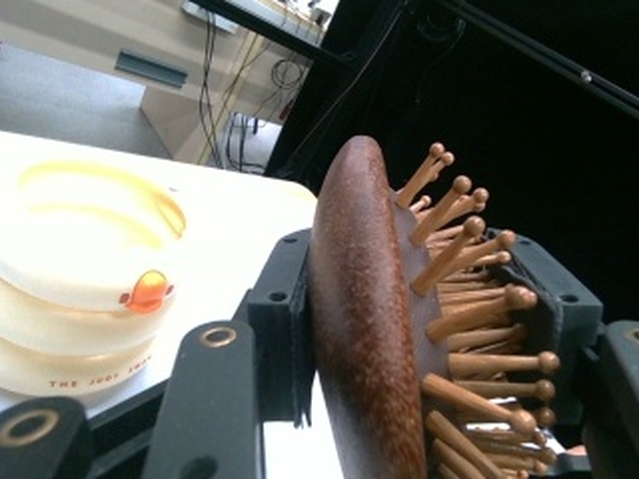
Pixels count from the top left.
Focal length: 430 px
### From the camera's viewpoint, is the hairbrush at pixel (364, 308) closer in than the container at pixel (72, 270)? (yes/no)
yes

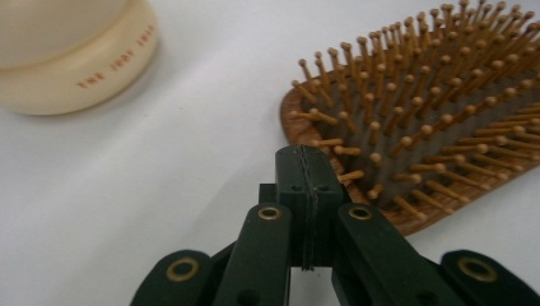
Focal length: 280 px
### From the camera's viewpoint, is the surface at (257, 111) closer in than the surface at (480, 174)? (yes/no)
no

